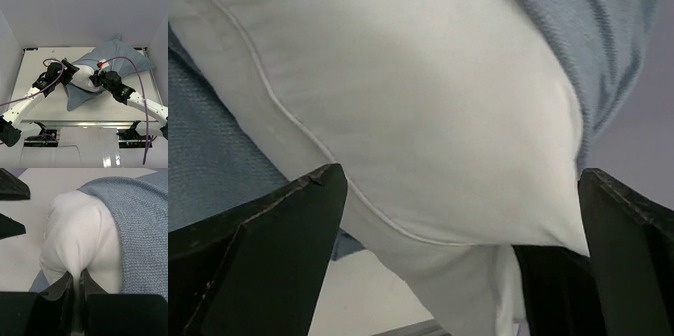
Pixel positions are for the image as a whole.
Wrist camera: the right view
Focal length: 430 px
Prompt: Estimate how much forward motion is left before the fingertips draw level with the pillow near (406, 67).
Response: Around 0.052m

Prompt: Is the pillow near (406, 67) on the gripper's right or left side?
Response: Left

